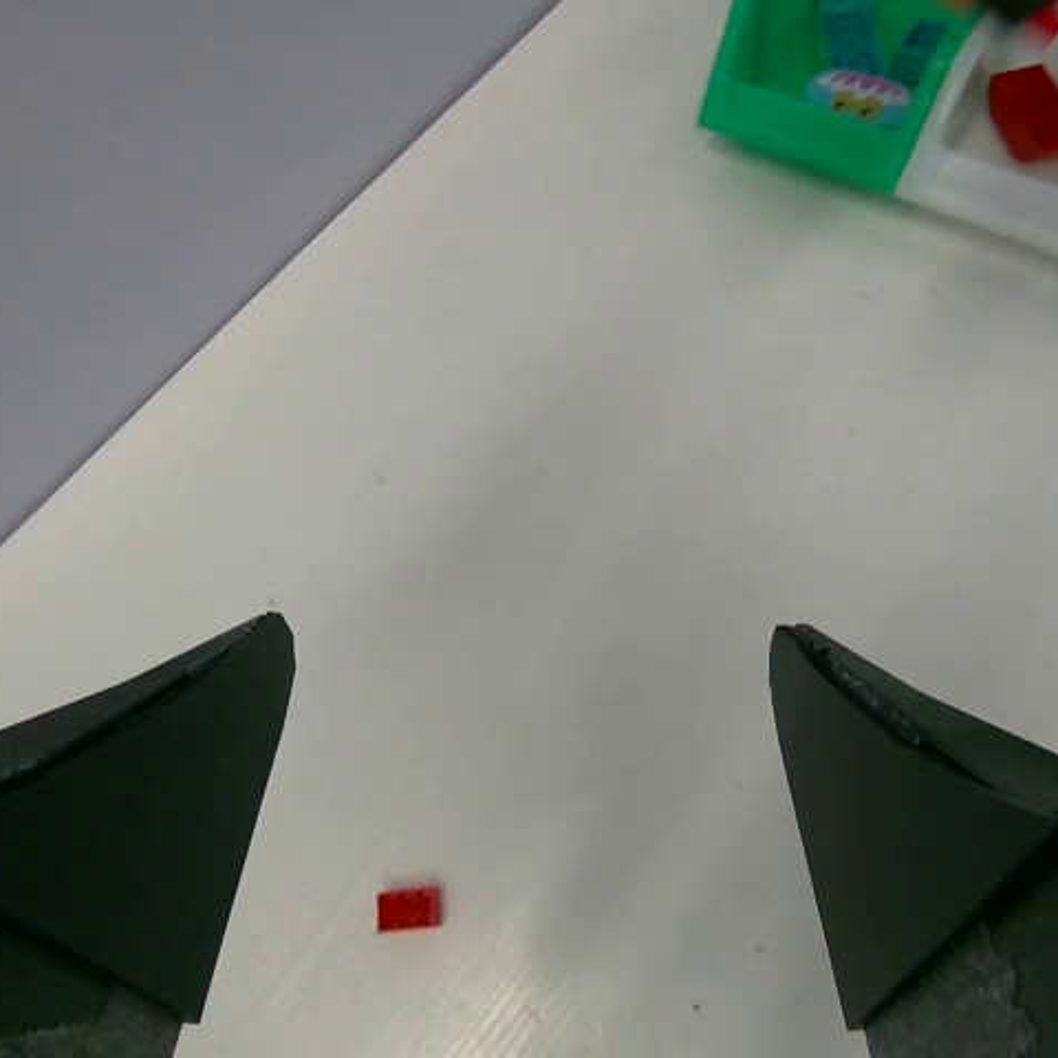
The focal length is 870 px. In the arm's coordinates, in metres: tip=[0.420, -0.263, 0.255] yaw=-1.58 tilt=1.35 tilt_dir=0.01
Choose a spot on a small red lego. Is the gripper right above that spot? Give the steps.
Small red lego: at (402, 909)
Going straight down, the gripper lands at: (610, 832)
Gap right in the image ≈ -0.086 m
Gap up in the image ≈ -0.031 m
Image right, in the arm's axes = (cos(yaw), sin(yaw)) = (cos(-1.58), sin(-1.58)) = (-0.009, -1.000)
Image up, in the arm's axes = (-sin(yaw), cos(yaw)) = (1.000, -0.009)
Move = gap right × image right + gap up × image up = -0.086 × (-0.009, -1.000) + (-0.031) × (1.000, -0.009) = (-0.030, 0.086) m
Target = tip + move = (0.420, -0.263) + (-0.030, 0.086) = (0.390, -0.177) m
Length of the move = √((-0.030)² + 0.086²) = 0.091 m
Lined up (within 0.02 m)? 0.091 ≥ 0.02, so no
